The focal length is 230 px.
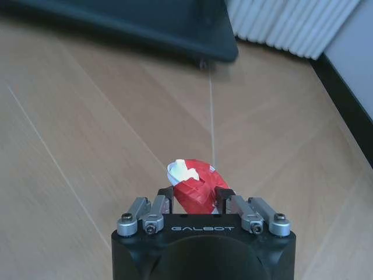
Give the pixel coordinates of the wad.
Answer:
(194,185)

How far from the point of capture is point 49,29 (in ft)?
1.707

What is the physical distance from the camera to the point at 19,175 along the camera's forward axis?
31.0 centimetres

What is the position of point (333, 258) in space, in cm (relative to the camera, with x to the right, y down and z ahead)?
(24.8, 19.1, 37.4)

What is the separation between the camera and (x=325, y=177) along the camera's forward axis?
501 mm

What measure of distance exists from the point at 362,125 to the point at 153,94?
1.895ft

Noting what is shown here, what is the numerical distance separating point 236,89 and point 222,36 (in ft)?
0.462

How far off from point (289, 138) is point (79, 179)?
0.468 metres

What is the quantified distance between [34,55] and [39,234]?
0.364 meters

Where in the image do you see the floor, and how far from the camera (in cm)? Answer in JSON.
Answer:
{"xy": [87, 133], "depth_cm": 38.4}

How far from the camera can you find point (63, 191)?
31.5 centimetres

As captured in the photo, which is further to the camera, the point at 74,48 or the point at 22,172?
the point at 74,48

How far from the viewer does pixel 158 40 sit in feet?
1.678

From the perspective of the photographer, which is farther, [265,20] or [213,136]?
[265,20]

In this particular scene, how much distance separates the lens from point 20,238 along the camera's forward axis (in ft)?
0.877

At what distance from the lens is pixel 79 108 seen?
1.348 ft

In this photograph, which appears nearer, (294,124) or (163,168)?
(163,168)

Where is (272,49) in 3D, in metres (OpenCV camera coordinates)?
(0.340, -0.358, 0.864)

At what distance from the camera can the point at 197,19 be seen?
595 mm
